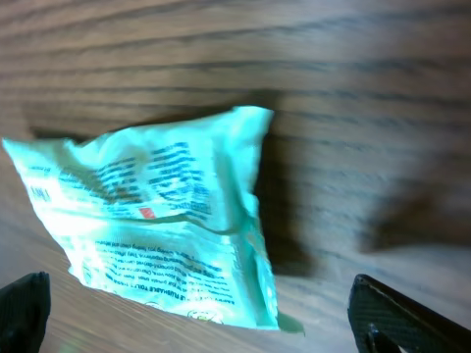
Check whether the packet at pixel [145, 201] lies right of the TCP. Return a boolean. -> false
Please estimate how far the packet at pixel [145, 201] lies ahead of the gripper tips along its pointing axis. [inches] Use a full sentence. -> Along the gripper's pointing direction, the packet at pixel [145, 201] lies ahead of the fingertips by 1.1 inches.
